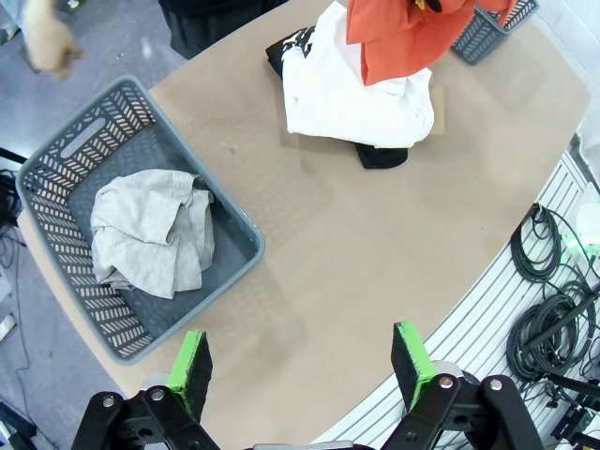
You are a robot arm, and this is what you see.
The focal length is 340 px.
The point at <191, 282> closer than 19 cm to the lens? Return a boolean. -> false
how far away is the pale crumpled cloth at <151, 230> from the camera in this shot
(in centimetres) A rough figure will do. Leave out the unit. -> 39
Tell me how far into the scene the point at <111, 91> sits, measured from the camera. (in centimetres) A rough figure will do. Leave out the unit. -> 37
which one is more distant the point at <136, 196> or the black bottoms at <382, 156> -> black bottoms at <382, 156>
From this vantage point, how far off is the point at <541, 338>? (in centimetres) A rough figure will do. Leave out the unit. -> 57
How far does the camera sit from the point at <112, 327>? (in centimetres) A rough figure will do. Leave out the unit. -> 36
